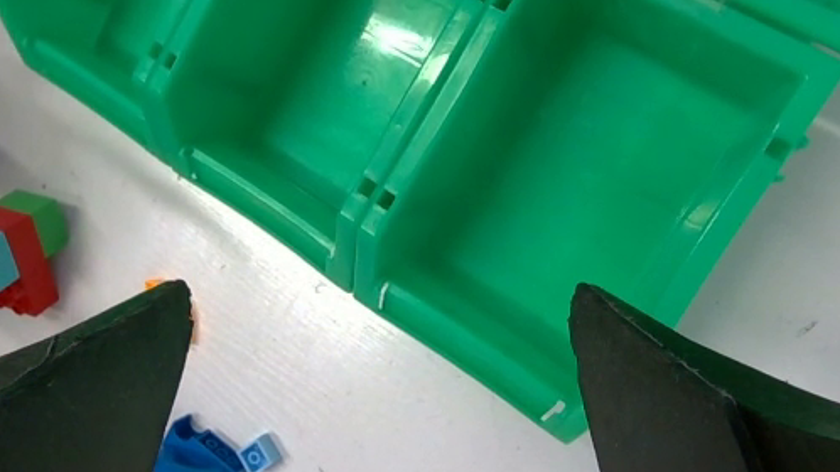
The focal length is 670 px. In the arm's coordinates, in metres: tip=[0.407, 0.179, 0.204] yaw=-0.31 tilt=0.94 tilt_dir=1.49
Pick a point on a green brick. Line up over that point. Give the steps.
Green brick: pixel (44, 209)
Spot straight below the gripper: (508, 263)
Gap right in the picture: about -0.271 m
Gap up in the picture: about 0.030 m
Picture right, in the arm's axes = (cos(yaw), sin(yaw)) = (cos(-0.31), sin(-0.31)) = (0.952, -0.305)
Picture up, in the arm's axes = (-sin(yaw), cos(yaw)) = (0.305, 0.952)
Move = gap right * picture right + gap up * picture up = -0.271 * (0.952, -0.305) + 0.030 * (0.305, 0.952) = (-0.249, 0.111) m
Goal = tip + move = (0.407, 0.179) + (-0.249, 0.111) = (0.158, 0.290) m
Distance to move = sqrt((-0.249)^2 + 0.111^2) = 0.273 m
Lined up before moving (within 0.02 m)? 0.273 >= 0.02, so no
